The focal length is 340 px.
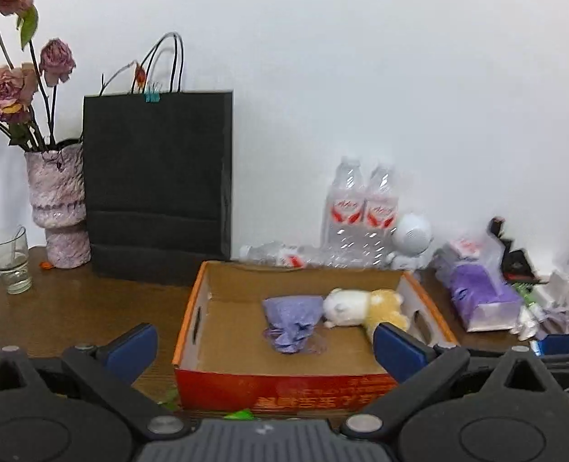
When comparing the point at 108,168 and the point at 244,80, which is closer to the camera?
the point at 108,168

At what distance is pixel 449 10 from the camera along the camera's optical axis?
0.494m

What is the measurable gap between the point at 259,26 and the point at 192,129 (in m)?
0.230

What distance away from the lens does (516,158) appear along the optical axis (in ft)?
2.001

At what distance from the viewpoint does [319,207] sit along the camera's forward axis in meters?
0.653

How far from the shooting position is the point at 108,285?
542mm

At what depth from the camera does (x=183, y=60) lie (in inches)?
21.10

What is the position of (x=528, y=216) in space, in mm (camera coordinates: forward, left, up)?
(664, -591, 39)

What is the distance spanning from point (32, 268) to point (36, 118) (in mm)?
304

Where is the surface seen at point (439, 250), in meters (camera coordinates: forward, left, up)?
(0.681, -0.336, -0.041)

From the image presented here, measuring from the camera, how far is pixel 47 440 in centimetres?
4.2

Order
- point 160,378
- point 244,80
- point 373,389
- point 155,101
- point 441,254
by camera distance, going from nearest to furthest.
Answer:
point 373,389, point 160,378, point 155,101, point 244,80, point 441,254

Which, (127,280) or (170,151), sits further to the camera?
(127,280)

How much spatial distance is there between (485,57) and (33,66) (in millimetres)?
803

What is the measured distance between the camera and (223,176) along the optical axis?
510 mm

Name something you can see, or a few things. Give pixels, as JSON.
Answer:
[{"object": "clear drinking glass", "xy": [10, 260]}]

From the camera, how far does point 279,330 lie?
0.440m

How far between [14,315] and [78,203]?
0.235 metres
